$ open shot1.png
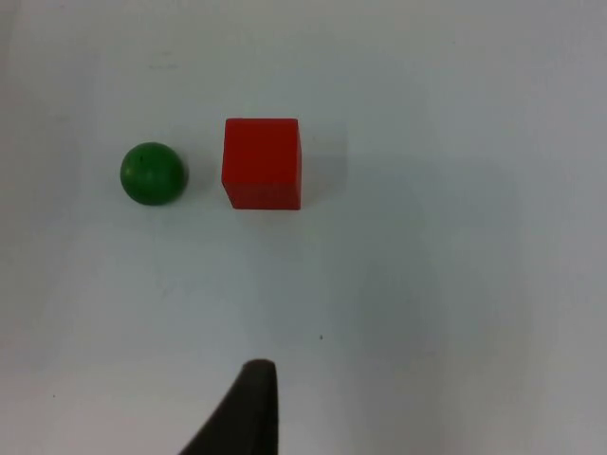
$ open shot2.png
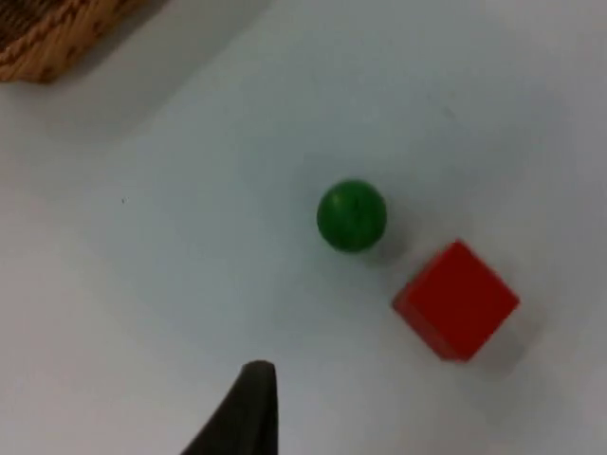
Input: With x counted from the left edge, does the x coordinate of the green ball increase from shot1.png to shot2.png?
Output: yes
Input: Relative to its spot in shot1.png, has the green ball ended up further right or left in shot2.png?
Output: right
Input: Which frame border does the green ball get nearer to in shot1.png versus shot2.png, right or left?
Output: left
